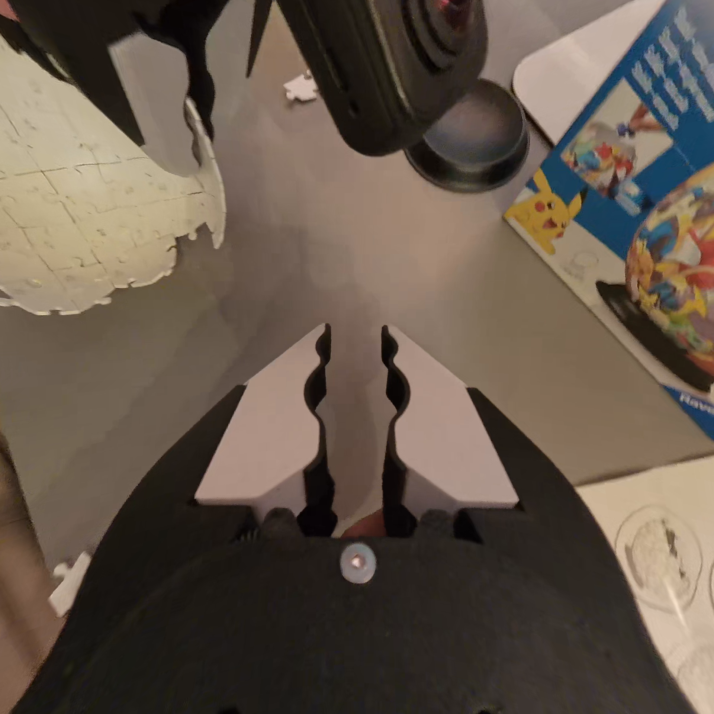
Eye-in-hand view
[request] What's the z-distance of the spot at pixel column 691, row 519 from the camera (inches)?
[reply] about 6.8in
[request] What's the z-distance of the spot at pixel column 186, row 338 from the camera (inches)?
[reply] about 7.5in
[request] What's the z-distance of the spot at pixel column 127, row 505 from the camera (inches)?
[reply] about 2.4in
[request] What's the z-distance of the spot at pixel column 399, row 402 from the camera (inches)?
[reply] about 4.1in
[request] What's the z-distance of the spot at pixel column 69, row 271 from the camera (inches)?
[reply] about 6.6in
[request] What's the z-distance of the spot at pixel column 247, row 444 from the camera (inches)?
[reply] about 2.9in
